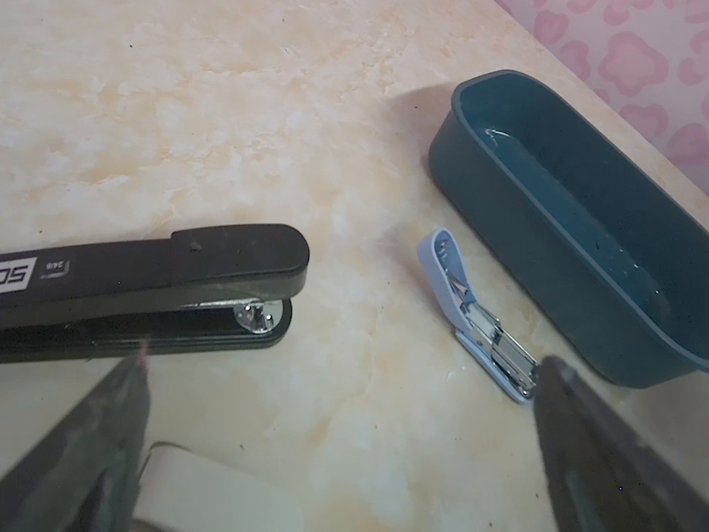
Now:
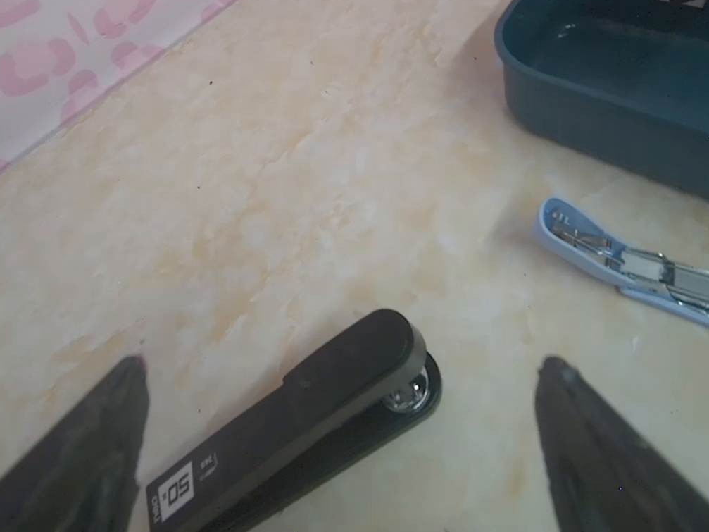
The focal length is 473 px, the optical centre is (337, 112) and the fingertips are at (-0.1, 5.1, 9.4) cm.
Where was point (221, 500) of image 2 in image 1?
[50, 308]
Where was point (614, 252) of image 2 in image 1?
[465, 301]
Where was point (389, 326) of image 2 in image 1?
[292, 241]
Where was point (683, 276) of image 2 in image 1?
[505, 344]
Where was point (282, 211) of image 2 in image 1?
[204, 115]
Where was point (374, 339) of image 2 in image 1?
[276, 242]
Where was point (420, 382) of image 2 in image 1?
[271, 315]
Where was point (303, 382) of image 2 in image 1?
[194, 244]
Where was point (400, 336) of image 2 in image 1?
[300, 253]
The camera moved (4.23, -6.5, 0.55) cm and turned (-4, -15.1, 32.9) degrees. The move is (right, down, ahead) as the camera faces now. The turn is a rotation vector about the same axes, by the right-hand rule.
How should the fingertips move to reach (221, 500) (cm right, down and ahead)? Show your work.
In image 1: (50, 308)
Lens distortion: small, but non-square pixels can throw off triangulation
Depth by eye ≈ 21.3 cm
Right of the camera ≈ -5.2 cm
Down from the camera ≈ 16.4 cm
From the fingertips = (right, down, depth) − fingertips = (-5.2, 16.4, 21.3) − (-0.1, 5.1, 9.4) = (-5.1, 11.3, 11.9) cm
Between the fingers? no
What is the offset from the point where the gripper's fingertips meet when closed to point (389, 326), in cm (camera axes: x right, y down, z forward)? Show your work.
In image 1: (292, 241)
Lens distortion: small
Without the rotation = (292, 241) rotated by (4, 15.1, -32.9) degrees = (480, 179)
Disparity in y = 179 − 326 = -147 px
Pixels from centre = 179 − 112 = 67 px
Depth = (focal length × move down − pixels from centre × move ahead) / disparity = (473 × (-6.5) − 67 × 0.55) / (-147) = (-3074.5 − 36.85) / (-147) = -3111.35 / (-147) = 21.2 cm
Right of the camera ≈ 2.4 cm
Down from the camera ≈ 9.0 cm
From the fingertips = (right, down, depth) − fingertips = (2.4, 9.0, 21.2) − (-0.1, 5.1, 9.4) = (2.5, 3.9, 11.8) cm
Between the fingers? no
